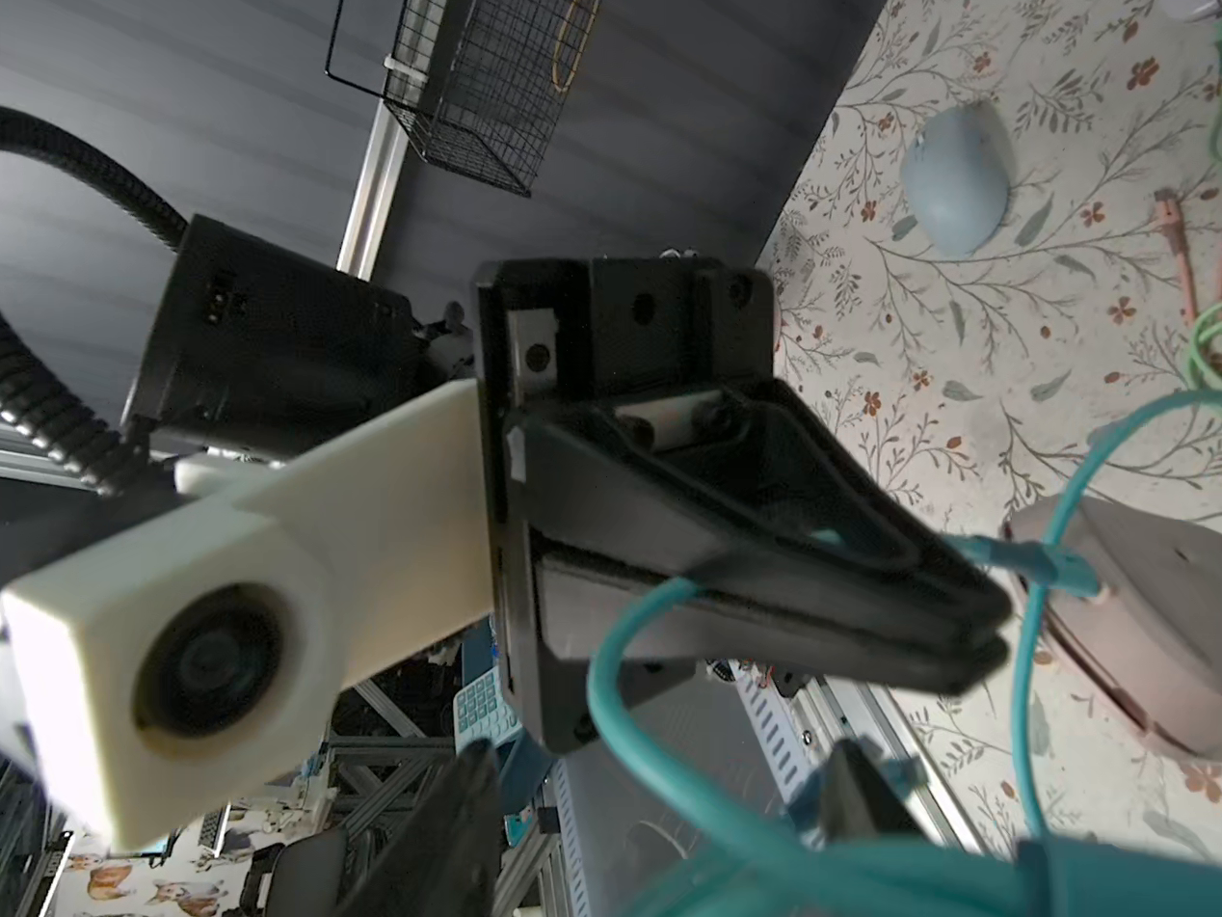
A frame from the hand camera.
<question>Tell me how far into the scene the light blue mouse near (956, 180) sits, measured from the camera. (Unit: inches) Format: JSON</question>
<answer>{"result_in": 17.5}</answer>
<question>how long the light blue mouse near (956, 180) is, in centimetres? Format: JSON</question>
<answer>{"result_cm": 10.2}</answer>
